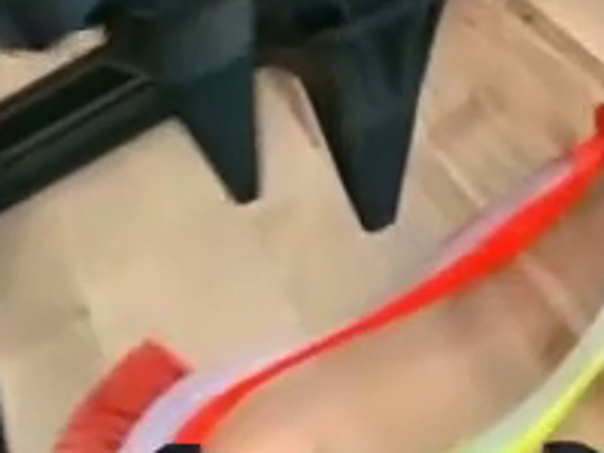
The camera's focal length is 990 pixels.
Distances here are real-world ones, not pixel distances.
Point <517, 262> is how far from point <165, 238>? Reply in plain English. Point <165, 238> and point <517, 262> are 17.4 cm apart.
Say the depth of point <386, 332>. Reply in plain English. Point <386, 332> lies at roughly 39.3 cm from the camera.
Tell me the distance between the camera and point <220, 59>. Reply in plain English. The z-distance from the camera to point <220, 59> is 28.1 cm.
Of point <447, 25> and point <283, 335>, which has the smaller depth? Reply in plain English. Depth-wise, of point <447, 25> and point <283, 335>, the nearer is point <283, 335>.
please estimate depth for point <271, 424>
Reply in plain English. Point <271, 424> is at a depth of 38.3 cm.
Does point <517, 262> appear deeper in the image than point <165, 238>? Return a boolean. False
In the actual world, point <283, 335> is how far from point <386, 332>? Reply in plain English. A straight line from point <283, 335> to point <386, 332> would be 4.6 cm long.
